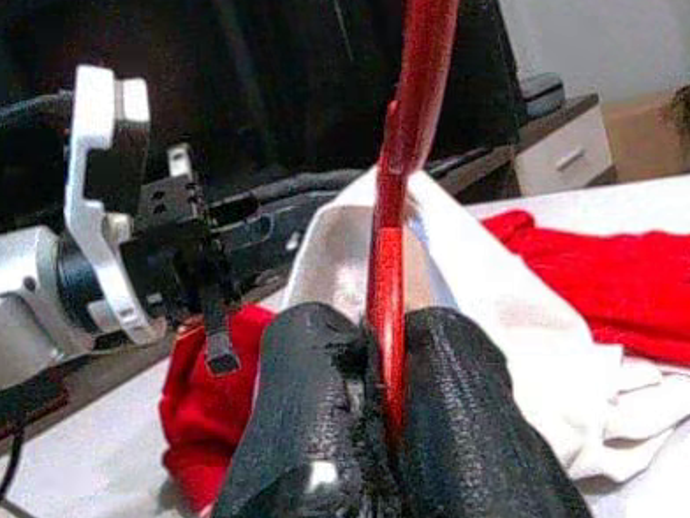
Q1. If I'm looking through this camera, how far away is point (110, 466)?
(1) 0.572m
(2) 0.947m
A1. (1)

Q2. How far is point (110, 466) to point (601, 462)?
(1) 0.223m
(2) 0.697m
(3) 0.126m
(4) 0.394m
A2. (4)

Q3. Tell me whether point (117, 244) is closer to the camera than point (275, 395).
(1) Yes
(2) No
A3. (2)

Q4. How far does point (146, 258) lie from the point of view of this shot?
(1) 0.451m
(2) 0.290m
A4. (2)

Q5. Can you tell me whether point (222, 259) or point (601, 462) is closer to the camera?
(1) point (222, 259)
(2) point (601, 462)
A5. (1)

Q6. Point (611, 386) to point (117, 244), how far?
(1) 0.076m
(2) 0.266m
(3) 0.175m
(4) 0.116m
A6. (2)

